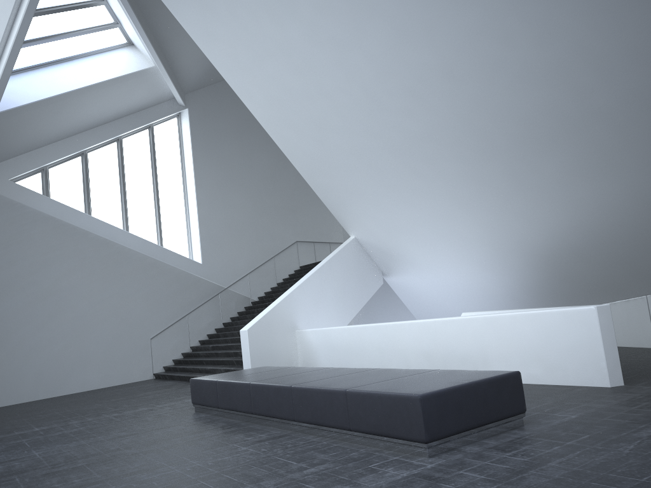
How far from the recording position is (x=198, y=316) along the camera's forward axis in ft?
65.0

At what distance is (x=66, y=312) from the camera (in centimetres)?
1627

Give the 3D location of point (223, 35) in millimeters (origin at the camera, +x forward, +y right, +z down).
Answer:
(12076, -2186, -4473)

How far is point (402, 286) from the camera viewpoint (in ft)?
63.0

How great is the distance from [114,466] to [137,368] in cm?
1201

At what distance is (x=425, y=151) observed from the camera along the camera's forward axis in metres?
11.4

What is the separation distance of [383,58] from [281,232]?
1457cm

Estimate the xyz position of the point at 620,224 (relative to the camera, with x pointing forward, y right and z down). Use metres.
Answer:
(9.84, 5.16, -0.34)

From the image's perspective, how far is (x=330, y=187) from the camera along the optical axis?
15633 millimetres

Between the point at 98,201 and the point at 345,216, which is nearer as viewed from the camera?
the point at 345,216

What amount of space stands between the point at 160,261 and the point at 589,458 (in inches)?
645

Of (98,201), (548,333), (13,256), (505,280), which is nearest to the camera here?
(548,333)

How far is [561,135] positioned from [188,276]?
14.1 m

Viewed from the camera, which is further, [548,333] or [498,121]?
[498,121]

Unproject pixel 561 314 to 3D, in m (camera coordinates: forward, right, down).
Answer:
(8.09, 3.38, 1.01)

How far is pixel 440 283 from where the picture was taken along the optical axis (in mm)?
16907

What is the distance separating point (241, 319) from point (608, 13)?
15822mm

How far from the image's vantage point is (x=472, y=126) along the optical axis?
9884 millimetres

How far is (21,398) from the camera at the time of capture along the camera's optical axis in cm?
1498

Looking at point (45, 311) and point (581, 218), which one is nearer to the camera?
point (581, 218)

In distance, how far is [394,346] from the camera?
36.4 ft

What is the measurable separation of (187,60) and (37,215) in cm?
716

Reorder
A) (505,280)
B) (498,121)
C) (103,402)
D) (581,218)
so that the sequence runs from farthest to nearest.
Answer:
(505,280) → (103,402) → (581,218) → (498,121)
